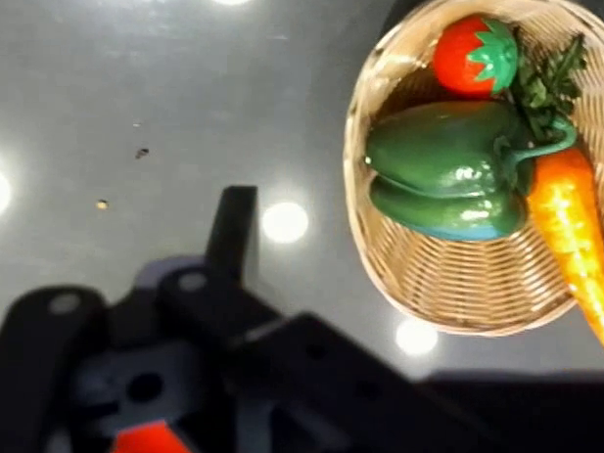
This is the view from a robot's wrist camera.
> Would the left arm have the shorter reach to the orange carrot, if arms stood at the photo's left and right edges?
no
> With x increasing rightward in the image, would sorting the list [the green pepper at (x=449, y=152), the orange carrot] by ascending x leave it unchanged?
yes
